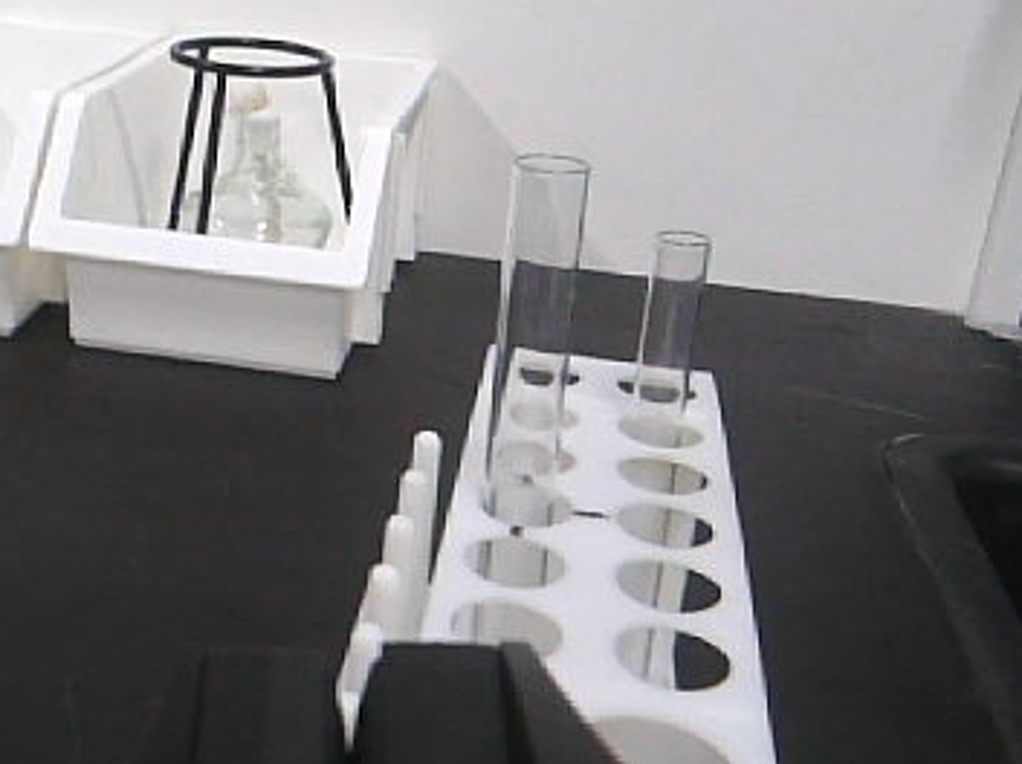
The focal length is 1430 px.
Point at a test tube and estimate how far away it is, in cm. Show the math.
Pixel: (681, 253)
Edge pixels: (657, 403), (684, 232)
Apparent span = √((684 - 657)² + (403 - 232)²) = 173 px
Physical span ≈ 4.9 cm
Depth = focal length × physical span / apparent span = 1430 × 4.9 / 173 = 40.5 cm
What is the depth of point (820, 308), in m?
0.805
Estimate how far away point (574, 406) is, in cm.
40.9
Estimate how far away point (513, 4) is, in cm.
79.5
